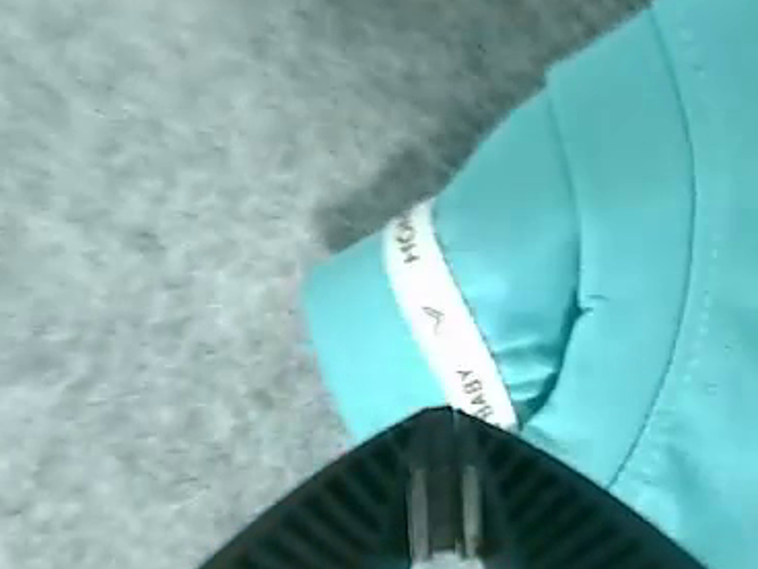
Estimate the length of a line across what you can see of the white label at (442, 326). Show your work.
True size: about 1.1 cm
Opposite edges: (415, 337), (470, 315)
Size in the image = sqrt((470 - 415)^2 + (337 - 315)^2) = 59 px
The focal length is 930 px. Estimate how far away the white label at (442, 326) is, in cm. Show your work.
Distance from the camera = focal length * true size / size in the image = 930 * 1.1 / 59 = 17.3 cm
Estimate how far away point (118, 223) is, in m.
0.179
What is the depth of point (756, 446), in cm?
17.6
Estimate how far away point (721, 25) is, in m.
0.163
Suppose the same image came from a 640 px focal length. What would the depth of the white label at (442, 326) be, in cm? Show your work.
Distance from the camera = focal length * true size / size in the image = 640 * 1.1 / 59 = 11.9 cm
